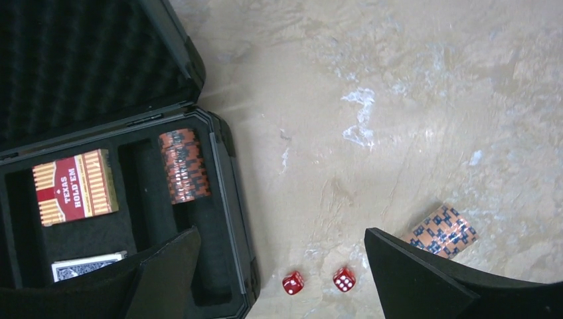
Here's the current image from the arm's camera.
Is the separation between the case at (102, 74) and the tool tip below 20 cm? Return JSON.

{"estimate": false}

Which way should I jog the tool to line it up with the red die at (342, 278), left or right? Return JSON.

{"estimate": "right"}

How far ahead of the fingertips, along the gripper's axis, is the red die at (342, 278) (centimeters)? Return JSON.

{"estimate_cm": 5.2}

